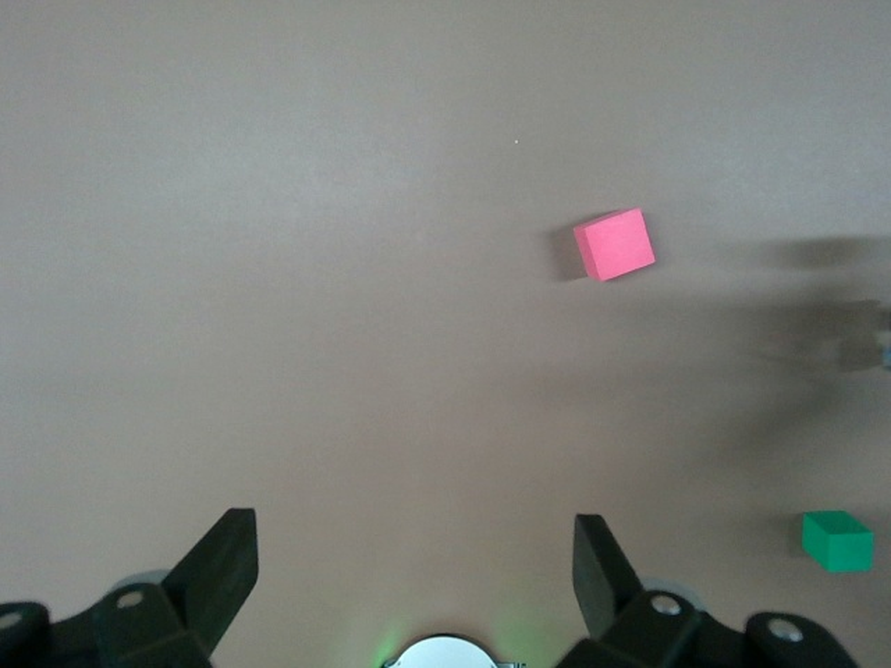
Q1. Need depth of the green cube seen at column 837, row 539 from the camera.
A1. 62.3 cm

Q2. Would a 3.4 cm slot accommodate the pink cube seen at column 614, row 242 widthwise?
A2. No

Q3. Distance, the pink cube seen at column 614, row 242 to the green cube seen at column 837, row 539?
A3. 44.0 cm

